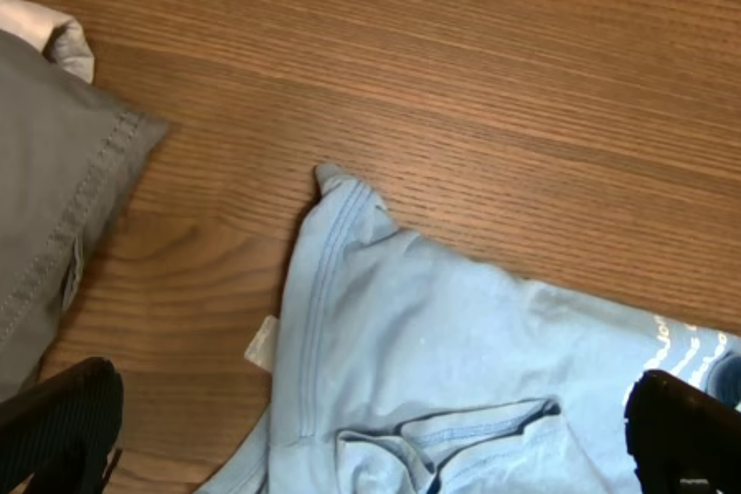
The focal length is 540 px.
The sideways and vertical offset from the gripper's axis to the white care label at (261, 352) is 2.5 inches left and 5.1 inches down.
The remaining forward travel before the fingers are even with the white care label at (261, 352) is 6.1 inches.
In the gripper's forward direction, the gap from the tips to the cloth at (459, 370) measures 6.0 inches.
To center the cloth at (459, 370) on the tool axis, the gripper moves 1.8 inches right and 5.5 inches down.
